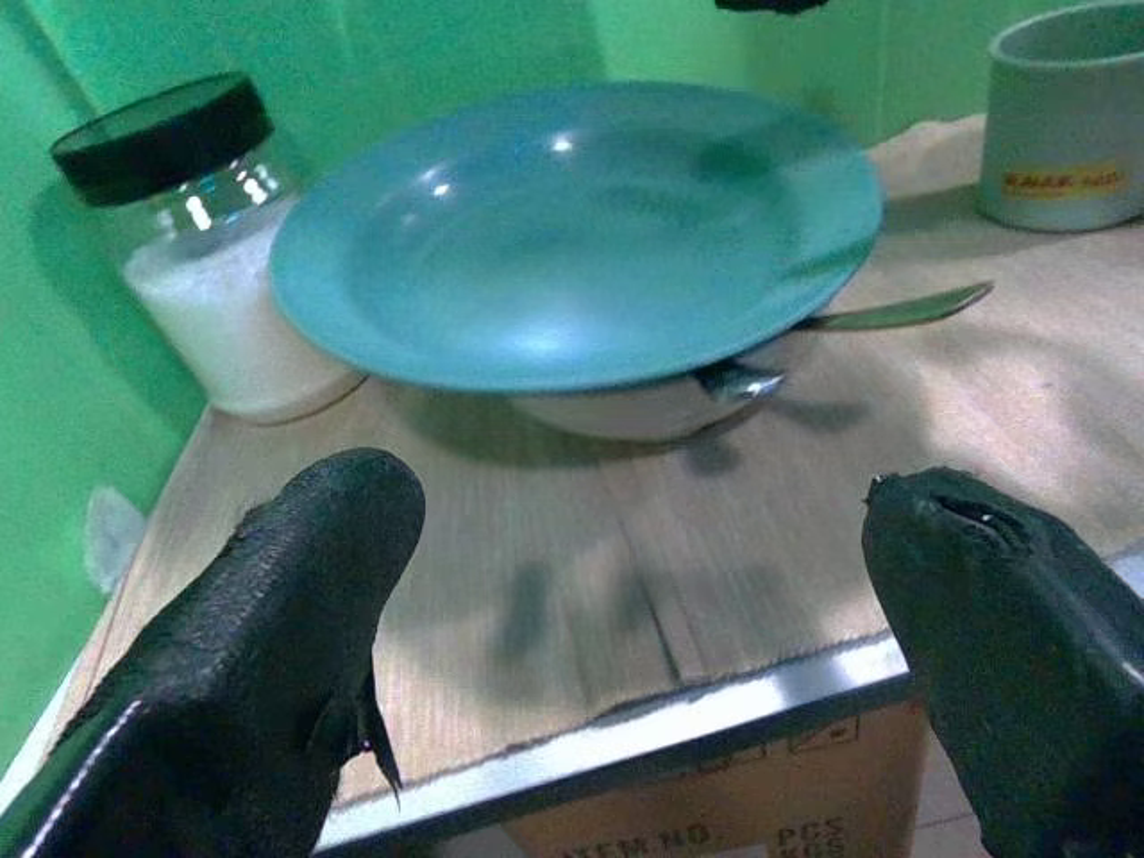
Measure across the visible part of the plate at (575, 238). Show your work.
True size ≈ 21.0 cm
Opposite edges: (272, 272), (880, 204)
Size in the image = √((880 − 272)² + (272 − 204)²) = 612 px
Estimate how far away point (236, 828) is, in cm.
6.2
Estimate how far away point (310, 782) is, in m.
0.071
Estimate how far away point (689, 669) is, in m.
0.219
